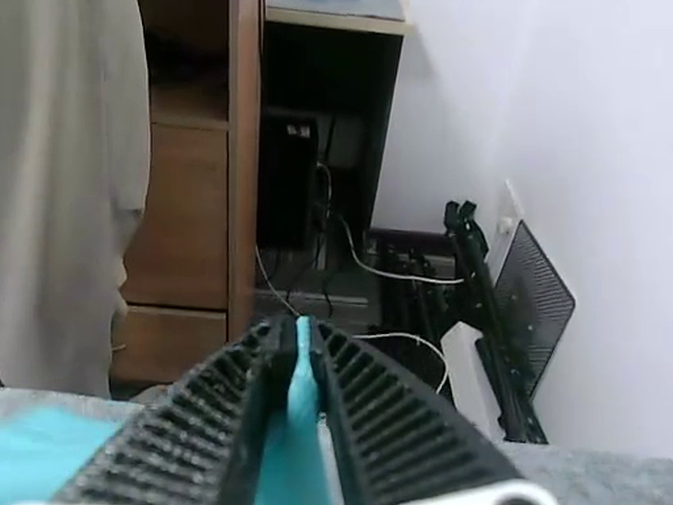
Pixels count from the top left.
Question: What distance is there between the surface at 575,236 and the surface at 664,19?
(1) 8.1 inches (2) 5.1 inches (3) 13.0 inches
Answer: 3

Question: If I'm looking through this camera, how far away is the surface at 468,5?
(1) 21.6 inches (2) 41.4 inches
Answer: 2

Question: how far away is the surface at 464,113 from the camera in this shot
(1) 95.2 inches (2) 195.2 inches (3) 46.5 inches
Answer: 3

